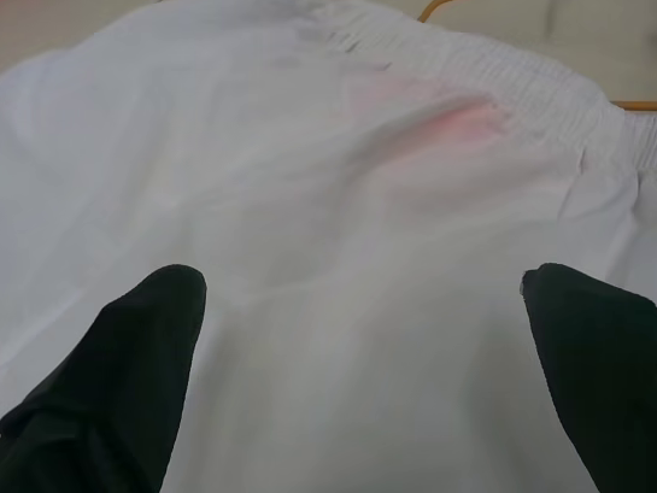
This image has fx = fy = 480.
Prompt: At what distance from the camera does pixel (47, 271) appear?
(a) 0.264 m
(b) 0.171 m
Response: b

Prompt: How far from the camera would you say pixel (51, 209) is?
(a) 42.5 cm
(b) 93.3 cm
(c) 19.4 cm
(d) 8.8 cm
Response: c

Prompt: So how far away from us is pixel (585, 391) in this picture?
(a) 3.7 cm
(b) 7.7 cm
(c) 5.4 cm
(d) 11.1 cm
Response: b

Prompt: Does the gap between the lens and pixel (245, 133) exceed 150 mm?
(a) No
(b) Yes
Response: b

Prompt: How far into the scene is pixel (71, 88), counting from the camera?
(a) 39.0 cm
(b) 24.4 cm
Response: b

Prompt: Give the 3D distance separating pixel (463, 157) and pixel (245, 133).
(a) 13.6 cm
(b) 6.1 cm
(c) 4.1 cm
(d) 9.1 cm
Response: d

